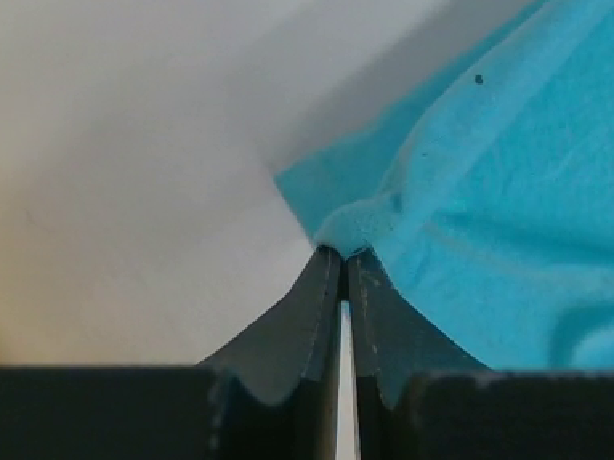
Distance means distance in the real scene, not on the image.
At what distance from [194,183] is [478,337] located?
0.120 metres

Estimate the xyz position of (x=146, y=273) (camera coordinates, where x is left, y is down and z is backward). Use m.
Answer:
(0.062, 0.017, -0.247)

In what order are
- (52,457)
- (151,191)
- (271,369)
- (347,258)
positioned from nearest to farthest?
(52,457) < (271,369) < (347,258) < (151,191)

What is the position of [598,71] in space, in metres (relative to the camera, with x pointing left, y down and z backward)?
(-0.101, -0.055, -0.208)

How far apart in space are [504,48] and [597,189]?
0.060 m

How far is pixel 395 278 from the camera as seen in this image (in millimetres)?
228

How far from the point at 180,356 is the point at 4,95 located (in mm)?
120

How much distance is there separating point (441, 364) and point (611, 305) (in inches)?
6.80

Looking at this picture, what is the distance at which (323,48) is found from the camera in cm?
21.8

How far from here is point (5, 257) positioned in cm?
25.4

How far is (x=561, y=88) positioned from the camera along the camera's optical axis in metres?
0.210

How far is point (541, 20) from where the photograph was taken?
203mm

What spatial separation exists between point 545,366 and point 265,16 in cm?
16.3

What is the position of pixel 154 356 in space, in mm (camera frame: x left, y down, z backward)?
(60, 50, -254)

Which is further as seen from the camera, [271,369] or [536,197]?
[536,197]

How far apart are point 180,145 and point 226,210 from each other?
0.030 m

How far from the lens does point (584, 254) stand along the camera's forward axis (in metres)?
0.221

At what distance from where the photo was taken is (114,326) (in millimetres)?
254

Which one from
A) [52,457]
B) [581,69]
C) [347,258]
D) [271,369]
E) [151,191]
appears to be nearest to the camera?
[52,457]

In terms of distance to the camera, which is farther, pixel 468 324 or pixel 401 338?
pixel 468 324

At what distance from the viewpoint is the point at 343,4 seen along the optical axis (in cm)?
21.3

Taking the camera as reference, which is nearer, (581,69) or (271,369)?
(271,369)

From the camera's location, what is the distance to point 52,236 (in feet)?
0.819
